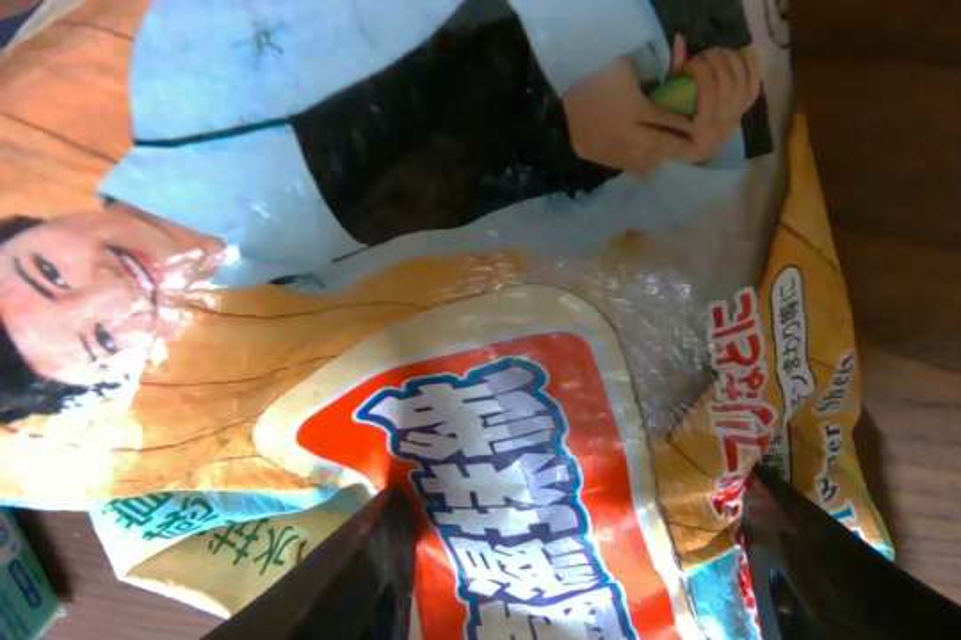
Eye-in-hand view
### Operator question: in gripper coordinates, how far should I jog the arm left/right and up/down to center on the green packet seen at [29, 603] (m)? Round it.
left: 0.13 m, down: 0.05 m

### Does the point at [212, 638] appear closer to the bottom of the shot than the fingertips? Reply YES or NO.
YES

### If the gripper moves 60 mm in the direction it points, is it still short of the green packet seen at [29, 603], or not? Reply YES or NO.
NO

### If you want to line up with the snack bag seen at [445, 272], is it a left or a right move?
left

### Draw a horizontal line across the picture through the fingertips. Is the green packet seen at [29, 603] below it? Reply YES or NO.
YES

